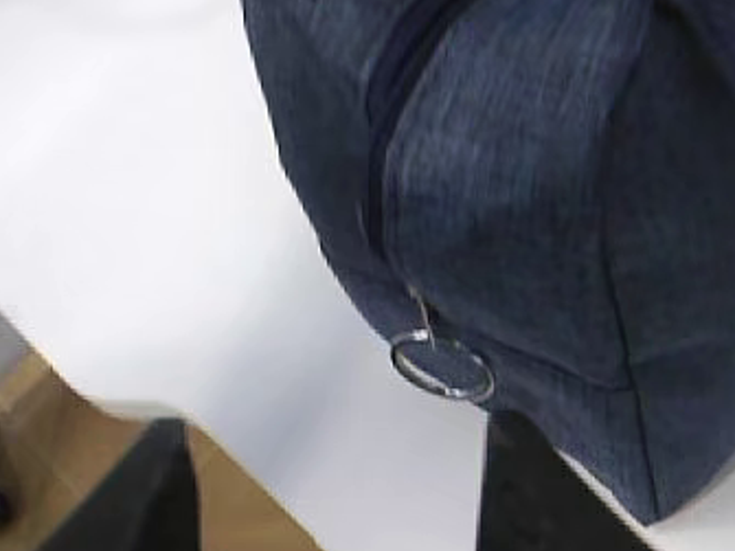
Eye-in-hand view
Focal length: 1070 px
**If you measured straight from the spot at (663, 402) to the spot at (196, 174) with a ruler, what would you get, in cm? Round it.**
29 cm.

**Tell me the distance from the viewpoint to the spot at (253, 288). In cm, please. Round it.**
45 cm.

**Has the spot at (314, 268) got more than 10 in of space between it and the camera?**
Yep.

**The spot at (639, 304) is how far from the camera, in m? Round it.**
0.23 m.

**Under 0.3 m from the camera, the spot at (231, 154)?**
Nope.

